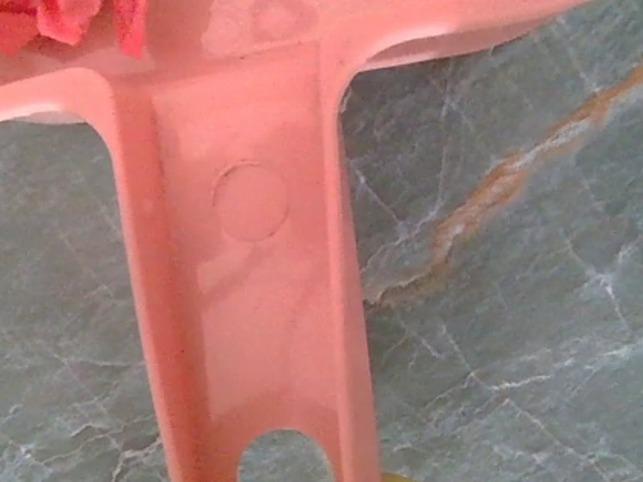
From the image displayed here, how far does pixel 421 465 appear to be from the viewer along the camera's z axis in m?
0.12

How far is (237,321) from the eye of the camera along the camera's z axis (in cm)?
7.8

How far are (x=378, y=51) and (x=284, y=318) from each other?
0.03 metres

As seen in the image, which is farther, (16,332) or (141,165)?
(16,332)

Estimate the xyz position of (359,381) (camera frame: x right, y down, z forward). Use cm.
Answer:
(0.4, 1.6, 7.0)

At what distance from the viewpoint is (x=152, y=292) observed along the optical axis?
0.235 feet

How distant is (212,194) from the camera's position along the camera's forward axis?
77 mm

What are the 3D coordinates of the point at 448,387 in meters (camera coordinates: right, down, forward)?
(0.024, 0.027, 0.113)

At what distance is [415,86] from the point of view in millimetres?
104

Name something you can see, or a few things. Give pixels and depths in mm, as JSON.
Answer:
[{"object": "dark grey marbled table", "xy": [565, 381], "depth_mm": 111}, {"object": "pink plastic dustpan", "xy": [250, 227], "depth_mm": 77}]

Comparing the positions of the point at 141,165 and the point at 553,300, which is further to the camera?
the point at 553,300

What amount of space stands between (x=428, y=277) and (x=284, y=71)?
5.0 centimetres

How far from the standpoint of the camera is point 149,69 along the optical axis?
10.0 cm

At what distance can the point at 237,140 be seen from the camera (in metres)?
0.08

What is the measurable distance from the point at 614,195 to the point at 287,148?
0.200 feet

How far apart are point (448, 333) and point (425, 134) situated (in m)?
0.04

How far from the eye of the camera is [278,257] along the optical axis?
77 mm

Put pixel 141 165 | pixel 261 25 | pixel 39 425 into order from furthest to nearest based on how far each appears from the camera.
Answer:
pixel 39 425, pixel 261 25, pixel 141 165
